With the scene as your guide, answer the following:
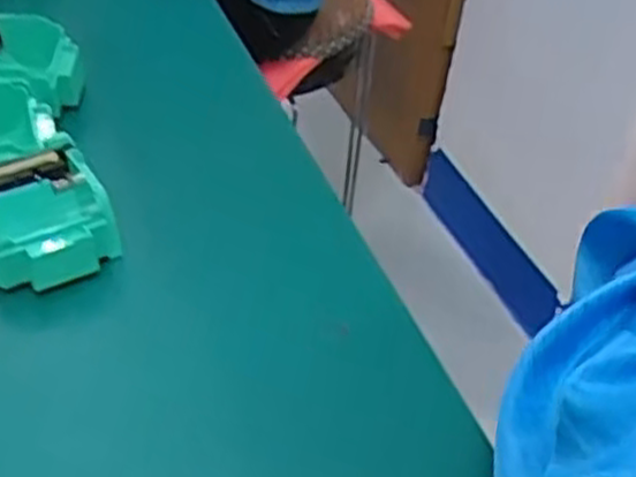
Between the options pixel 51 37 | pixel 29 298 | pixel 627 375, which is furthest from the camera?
pixel 51 37

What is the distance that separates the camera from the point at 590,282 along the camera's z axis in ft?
1.434

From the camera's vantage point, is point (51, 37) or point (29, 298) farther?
point (51, 37)

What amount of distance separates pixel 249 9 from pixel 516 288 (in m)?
0.630

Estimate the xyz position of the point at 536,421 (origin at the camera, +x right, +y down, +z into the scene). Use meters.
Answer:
(0.091, 0.077, 0.377)

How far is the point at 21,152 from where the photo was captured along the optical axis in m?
0.503

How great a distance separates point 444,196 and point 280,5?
0.623 m

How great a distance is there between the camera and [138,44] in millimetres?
923

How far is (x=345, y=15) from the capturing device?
3.959ft

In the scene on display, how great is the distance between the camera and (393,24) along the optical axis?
4.217 feet

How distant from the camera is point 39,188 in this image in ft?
1.623

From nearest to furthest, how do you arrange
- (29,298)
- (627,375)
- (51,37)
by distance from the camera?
(627,375) < (29,298) < (51,37)

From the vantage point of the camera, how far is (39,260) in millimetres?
454

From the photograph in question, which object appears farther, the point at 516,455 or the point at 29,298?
the point at 29,298

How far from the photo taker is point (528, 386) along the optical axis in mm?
378

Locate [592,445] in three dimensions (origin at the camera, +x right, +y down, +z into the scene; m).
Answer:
(0.095, 0.072, 0.313)

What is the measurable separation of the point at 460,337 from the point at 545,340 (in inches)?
47.45

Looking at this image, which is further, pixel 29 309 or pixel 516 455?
pixel 29 309

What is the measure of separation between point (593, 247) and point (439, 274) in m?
1.173

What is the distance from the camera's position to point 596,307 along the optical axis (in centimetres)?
37.8

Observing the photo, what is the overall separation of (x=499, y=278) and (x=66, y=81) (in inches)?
38.03

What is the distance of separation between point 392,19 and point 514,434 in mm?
981

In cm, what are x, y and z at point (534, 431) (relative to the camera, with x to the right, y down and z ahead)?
(9.0, 8.1, 37.6)
